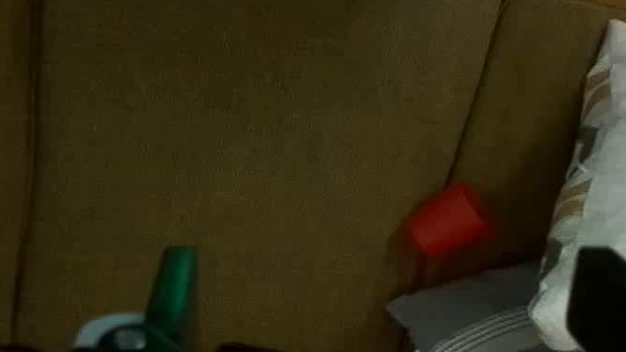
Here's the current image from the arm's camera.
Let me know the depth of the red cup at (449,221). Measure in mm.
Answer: Close to 832 mm.
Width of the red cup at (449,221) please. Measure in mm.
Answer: Best guess: 89 mm.
